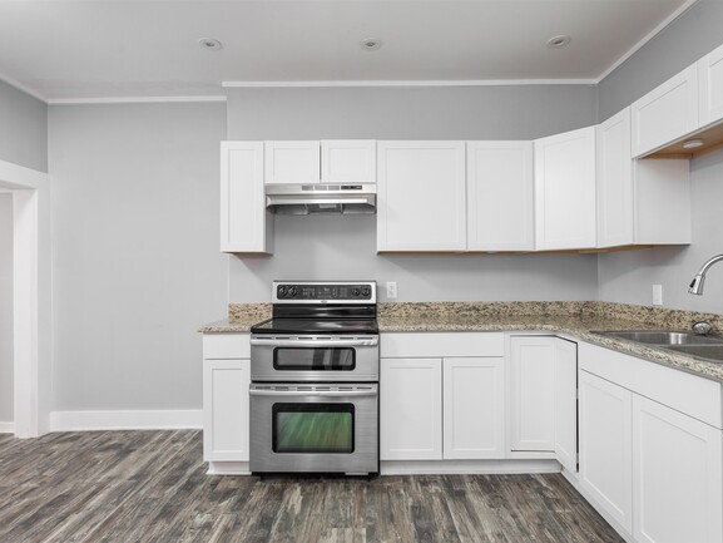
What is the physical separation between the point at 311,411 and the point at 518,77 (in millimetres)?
2854

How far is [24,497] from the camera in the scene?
242cm

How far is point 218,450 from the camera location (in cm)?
256

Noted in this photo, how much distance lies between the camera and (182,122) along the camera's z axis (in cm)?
346

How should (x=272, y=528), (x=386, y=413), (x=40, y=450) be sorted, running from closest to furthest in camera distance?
(x=272, y=528)
(x=386, y=413)
(x=40, y=450)

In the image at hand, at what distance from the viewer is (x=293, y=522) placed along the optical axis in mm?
2108

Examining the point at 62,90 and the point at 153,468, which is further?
the point at 62,90

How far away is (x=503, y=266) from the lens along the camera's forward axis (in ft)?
10.4

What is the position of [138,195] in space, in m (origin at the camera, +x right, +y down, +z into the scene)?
(-1.89, -0.65, 3.47)

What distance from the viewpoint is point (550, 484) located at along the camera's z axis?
8.07 ft

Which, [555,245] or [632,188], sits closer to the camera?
[632,188]

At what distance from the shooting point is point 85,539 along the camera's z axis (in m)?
2.02

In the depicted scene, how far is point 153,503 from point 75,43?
2879 mm

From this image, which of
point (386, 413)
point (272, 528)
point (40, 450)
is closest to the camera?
point (272, 528)

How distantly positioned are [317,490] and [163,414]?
175cm

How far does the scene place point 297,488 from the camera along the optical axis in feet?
8.01

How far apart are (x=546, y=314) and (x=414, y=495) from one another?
1.68 metres

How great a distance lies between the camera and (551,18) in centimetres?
239

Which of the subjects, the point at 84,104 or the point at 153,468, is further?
the point at 84,104

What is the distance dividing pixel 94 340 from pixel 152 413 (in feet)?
2.57

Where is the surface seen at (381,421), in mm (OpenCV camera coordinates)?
(128, 940, 2542)

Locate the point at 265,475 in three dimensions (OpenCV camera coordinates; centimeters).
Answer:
(-60, 128, 257)

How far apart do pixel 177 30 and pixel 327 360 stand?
2.23 m
